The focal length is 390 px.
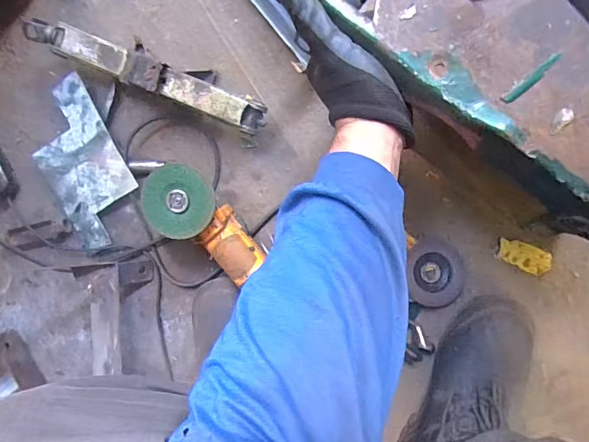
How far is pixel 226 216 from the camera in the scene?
1.756 feet

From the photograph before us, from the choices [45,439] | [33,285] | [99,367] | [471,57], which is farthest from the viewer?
[33,285]

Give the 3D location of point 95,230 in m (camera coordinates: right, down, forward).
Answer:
(-0.319, 0.016, 0.608)

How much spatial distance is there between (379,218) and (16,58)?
0.643 meters

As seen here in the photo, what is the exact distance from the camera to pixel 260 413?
0.658 feet

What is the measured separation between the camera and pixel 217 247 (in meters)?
0.539

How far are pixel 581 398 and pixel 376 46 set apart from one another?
594 millimetres

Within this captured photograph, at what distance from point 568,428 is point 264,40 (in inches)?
28.14

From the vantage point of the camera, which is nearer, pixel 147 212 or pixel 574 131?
pixel 574 131

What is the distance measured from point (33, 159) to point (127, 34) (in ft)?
0.819

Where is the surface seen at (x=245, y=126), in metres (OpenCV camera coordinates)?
(-0.067, -0.128, 0.527)

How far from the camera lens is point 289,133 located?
57.4cm

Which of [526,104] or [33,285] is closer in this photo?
[526,104]

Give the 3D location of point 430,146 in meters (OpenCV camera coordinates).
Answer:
(0.189, -0.104, 0.562)

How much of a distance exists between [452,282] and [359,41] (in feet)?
1.278

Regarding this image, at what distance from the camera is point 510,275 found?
0.577 metres

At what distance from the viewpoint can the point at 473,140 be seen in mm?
332

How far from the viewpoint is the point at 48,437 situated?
19.1 centimetres

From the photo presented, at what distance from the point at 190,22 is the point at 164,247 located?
340 millimetres

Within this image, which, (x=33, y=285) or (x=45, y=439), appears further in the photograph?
(x=33, y=285)

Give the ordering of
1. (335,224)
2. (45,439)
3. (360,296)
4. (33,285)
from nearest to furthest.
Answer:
(45,439) < (360,296) < (335,224) < (33,285)

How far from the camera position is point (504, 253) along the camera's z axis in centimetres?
57.4

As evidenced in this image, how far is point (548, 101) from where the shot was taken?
1.037ft
